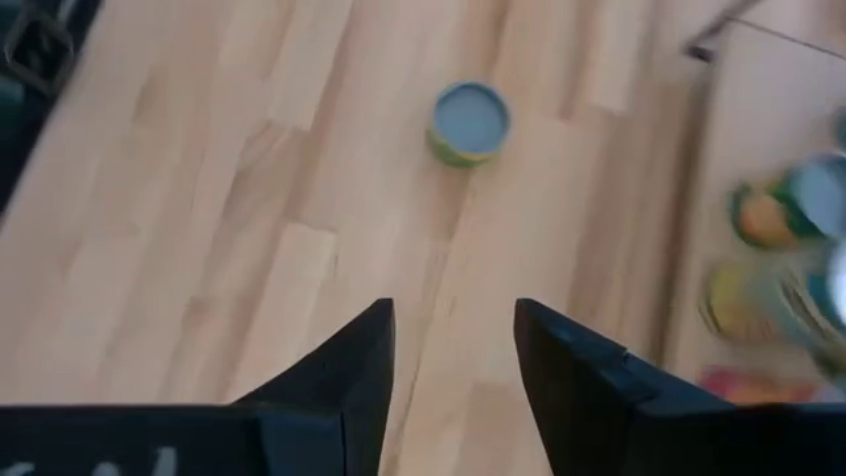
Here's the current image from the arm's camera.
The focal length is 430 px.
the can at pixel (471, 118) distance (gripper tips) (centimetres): 28.1
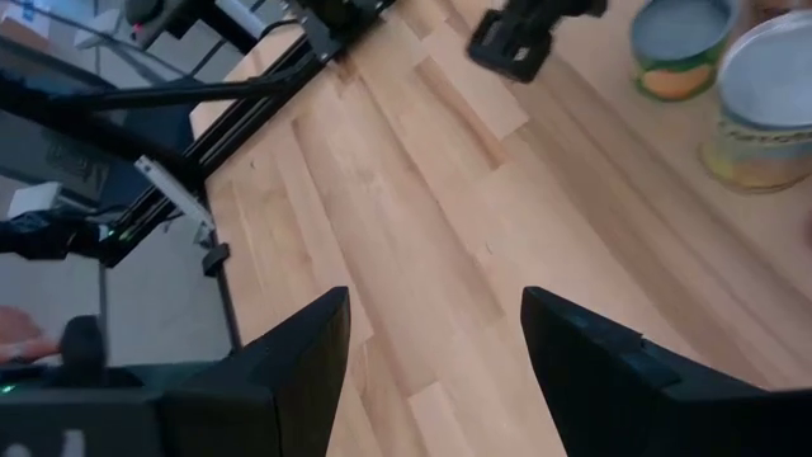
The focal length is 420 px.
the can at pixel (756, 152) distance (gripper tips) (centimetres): 26.2
